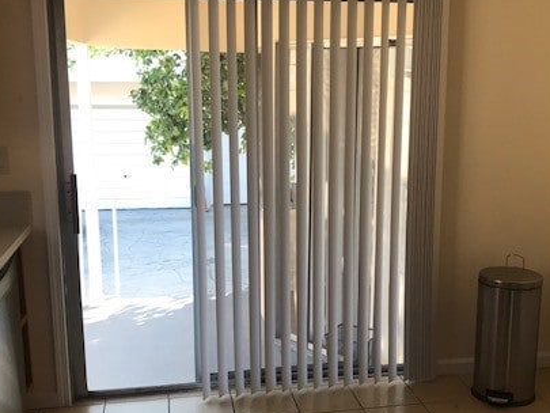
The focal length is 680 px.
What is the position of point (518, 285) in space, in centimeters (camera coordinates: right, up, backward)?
(116, -38, -316)

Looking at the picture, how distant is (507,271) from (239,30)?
173 cm

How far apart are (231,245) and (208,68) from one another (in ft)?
2.70

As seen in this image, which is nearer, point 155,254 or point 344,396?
point 344,396

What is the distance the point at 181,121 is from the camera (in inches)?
183

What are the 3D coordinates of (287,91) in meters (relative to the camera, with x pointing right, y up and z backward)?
(0.06, 0.53, -3.16)

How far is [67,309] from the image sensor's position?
10.9 feet

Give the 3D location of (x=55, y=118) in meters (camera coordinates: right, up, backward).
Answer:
(-0.99, 0.39, -3.17)

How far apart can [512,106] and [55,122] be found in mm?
2227

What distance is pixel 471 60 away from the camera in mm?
3365

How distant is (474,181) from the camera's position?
3.46m

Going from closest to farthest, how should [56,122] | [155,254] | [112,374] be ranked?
[56,122] → [112,374] → [155,254]

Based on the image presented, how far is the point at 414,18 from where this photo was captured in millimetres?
3217

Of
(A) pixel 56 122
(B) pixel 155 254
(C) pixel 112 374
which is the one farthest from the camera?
(B) pixel 155 254

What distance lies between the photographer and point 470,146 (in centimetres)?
343

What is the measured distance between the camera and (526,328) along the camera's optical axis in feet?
10.5

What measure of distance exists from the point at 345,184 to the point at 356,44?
65 cm

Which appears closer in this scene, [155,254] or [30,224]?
[30,224]

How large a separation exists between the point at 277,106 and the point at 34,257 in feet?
4.35

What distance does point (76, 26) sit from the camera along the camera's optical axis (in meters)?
4.18

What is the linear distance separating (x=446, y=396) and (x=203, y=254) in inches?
55.6

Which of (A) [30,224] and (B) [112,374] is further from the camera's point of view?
(B) [112,374]

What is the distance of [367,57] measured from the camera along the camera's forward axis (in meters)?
3.19
